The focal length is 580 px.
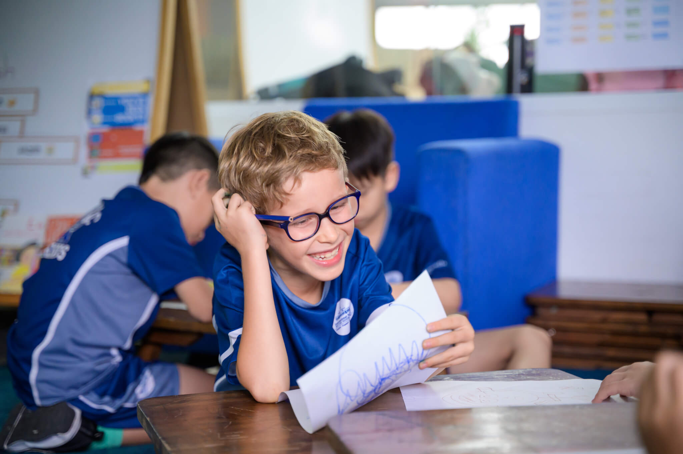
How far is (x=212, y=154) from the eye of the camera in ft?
5.28

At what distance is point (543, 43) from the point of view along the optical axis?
8.43 ft

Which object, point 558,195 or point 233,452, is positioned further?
point 558,195

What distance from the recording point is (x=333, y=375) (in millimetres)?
541

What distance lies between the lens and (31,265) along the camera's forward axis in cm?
203

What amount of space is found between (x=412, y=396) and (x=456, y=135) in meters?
1.85

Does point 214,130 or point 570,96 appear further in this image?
point 214,130

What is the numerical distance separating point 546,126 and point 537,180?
0.49 metres

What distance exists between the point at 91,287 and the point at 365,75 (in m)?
2.00

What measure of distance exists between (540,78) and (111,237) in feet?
6.64

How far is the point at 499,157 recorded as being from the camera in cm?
185

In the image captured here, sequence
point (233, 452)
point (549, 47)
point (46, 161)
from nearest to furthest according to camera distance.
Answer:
point (233, 452) → point (46, 161) → point (549, 47)

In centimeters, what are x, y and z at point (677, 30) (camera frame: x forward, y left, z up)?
(243, -140, 82)

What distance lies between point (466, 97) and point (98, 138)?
1639mm

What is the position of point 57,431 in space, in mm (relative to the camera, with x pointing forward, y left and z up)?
(1268, 617, -445)

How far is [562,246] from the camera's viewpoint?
103 inches

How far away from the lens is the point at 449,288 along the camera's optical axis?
1.37 m

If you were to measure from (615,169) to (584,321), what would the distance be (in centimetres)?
75

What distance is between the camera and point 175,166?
1.55 meters

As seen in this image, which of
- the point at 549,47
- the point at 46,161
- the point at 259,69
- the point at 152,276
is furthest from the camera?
the point at 259,69

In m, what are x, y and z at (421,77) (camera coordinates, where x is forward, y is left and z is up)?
(2.98, -0.41, 0.76)

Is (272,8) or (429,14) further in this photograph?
(272,8)

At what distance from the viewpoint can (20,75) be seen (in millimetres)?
2201
